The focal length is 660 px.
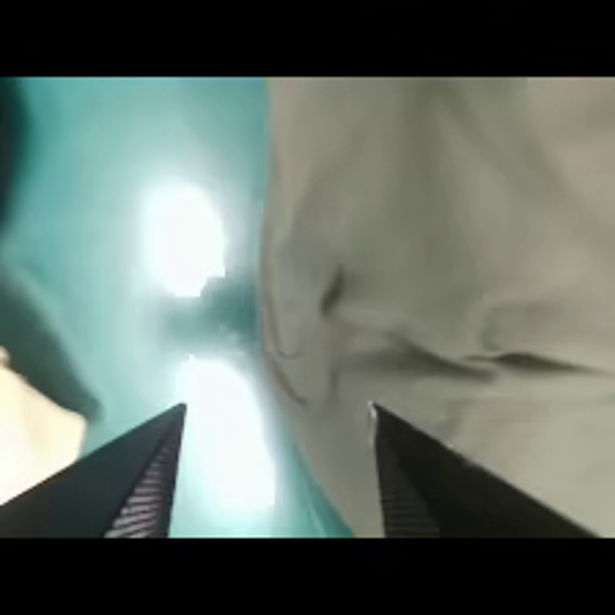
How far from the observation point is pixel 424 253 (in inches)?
9.93

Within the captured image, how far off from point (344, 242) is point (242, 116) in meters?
0.063

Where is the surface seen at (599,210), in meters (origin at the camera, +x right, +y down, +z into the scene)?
(0.117, -0.041, 0.247)

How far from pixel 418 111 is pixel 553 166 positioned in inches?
2.16

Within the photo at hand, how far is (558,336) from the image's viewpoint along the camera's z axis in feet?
0.824

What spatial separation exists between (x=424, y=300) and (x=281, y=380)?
64 millimetres

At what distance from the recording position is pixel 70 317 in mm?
259

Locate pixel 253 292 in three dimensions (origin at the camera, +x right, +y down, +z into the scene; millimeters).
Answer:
(-13, -10, 260)

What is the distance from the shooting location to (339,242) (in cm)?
25.0

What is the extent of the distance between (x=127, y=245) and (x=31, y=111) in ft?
0.200

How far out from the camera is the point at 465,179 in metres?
0.253

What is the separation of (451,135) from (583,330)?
89 mm

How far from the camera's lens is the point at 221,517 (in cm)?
27.5

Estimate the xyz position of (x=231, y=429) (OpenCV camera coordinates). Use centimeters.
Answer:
(-2.2, 4.5, 26.8)

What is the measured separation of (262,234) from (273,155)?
3.0 cm

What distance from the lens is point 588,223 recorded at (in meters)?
0.247

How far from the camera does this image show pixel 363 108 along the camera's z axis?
242mm

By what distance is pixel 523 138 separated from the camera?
0.248 meters
